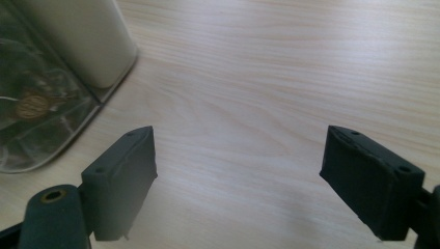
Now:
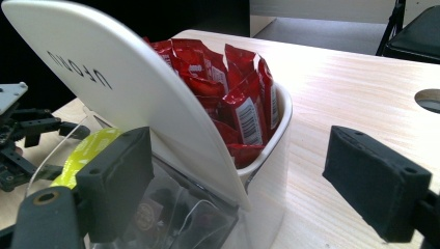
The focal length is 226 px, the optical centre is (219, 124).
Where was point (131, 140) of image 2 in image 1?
on the gripper
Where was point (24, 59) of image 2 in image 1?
out of view
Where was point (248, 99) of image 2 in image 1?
out of view
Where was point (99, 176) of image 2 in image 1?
on the gripper
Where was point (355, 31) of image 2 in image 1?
out of view
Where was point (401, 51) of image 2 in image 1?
out of view
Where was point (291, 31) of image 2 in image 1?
out of view
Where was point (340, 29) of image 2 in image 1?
out of view
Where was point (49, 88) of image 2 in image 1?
out of view
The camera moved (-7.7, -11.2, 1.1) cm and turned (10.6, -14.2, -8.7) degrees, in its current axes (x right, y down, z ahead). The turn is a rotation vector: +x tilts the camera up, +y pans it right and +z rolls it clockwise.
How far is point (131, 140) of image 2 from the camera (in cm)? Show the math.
In image 1: it moves with the camera, so can't triangulate
Depth by eye ≈ 8.2 cm
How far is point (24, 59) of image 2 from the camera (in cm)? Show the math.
In image 1: out of view, so can't triangulate
Depth by eye ≈ 64.7 cm
